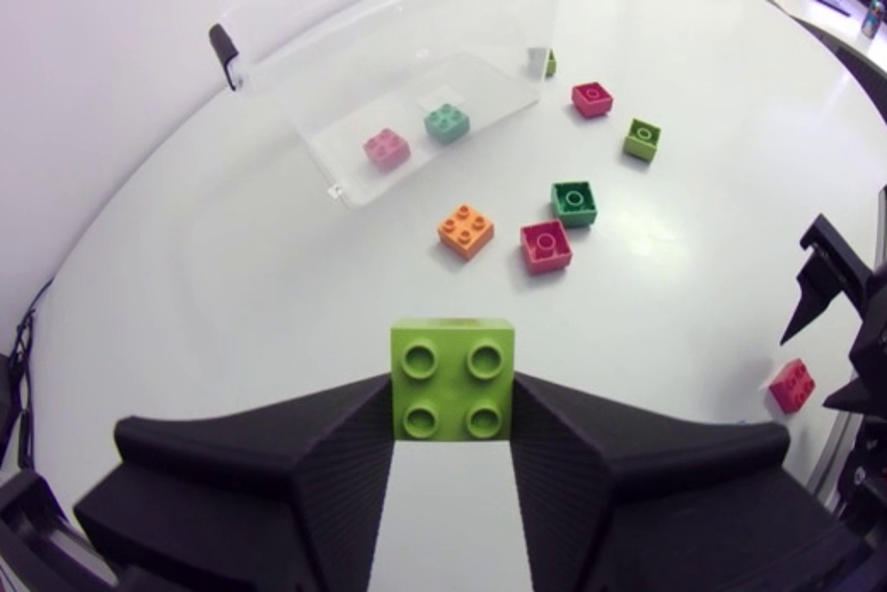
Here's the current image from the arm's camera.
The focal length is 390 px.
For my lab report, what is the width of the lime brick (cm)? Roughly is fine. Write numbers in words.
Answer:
Three centimetres
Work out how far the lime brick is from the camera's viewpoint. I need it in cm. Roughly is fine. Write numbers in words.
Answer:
Ten centimetres
